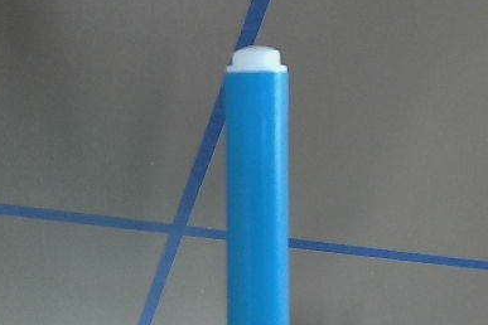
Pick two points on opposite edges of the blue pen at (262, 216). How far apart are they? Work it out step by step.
Actual size ≈ 1.4 cm
Edges: (227, 216), (286, 216)
Apparent size = 286 - 227 = 59 px
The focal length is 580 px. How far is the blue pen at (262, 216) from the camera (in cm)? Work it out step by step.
Depth = focal length · actual size / apparent size = 580 · 1.4 / 59 = 13.8 cm
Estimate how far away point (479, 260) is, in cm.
46.8
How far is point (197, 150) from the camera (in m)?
0.376
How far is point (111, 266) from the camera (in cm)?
43.4
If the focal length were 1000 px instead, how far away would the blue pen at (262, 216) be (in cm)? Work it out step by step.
Depth = focal length · actual size / apparent size = 1000 · 1.4 / 59 = 23.7 cm
